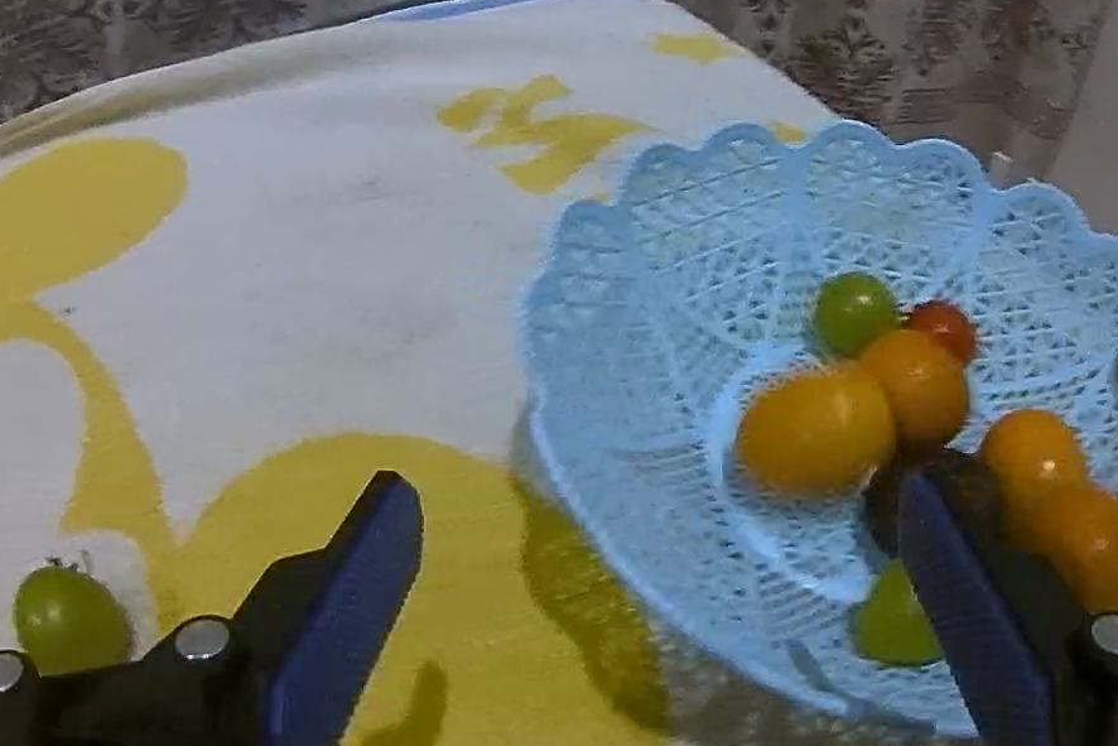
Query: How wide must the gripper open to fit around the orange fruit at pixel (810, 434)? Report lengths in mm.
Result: 41 mm
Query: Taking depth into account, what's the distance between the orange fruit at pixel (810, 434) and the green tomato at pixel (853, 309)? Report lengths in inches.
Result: 2.9 in
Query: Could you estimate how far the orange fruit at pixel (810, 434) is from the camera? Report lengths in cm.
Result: 18.5 cm
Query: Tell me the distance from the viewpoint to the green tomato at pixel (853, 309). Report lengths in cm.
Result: 24.7 cm
